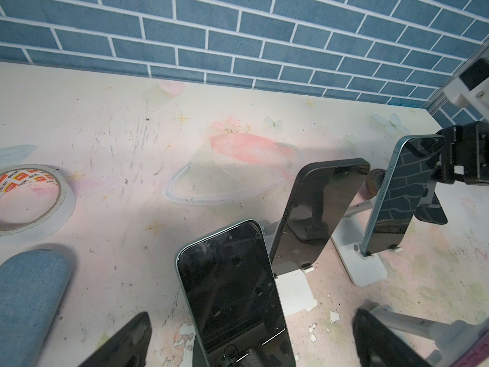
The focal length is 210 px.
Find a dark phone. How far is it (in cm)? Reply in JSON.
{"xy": [416, 152], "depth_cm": 22.2}
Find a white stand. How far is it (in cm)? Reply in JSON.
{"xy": [365, 268], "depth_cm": 32.1}
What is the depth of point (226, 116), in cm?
43.7
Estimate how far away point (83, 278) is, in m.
0.236
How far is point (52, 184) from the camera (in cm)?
28.1
